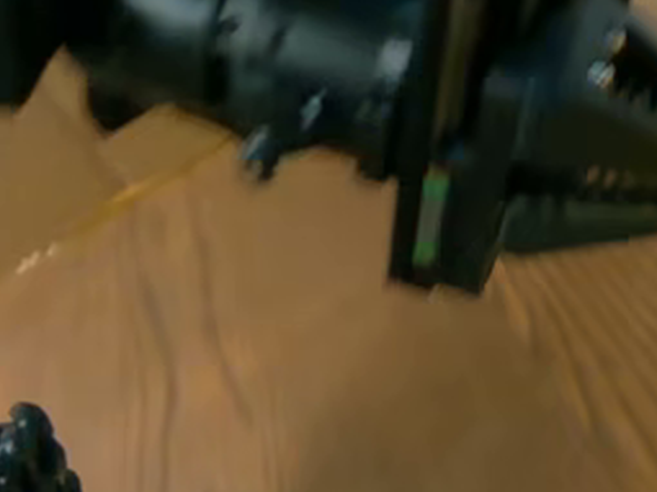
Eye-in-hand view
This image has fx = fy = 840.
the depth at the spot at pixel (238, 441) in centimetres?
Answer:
It's roughly 58.0 cm from the lens.
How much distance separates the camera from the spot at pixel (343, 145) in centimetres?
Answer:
I'd say 21.6 cm.
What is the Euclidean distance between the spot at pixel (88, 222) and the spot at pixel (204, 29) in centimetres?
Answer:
It's about 78.2 cm.
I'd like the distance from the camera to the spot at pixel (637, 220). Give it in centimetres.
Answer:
The depth is 19.6 cm.
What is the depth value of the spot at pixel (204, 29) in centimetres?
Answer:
It's 21.3 cm away.
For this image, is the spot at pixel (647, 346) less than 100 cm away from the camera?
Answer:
Yes.
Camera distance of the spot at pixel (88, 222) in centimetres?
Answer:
It's 96.1 cm away.
